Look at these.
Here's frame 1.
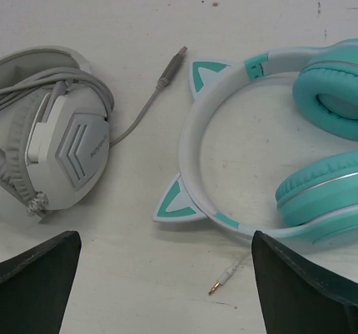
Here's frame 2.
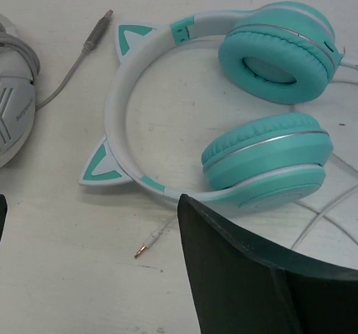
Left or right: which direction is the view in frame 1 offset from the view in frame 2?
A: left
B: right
A
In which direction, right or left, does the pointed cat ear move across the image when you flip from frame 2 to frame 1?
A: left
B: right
B
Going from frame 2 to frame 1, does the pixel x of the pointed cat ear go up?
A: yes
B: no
A
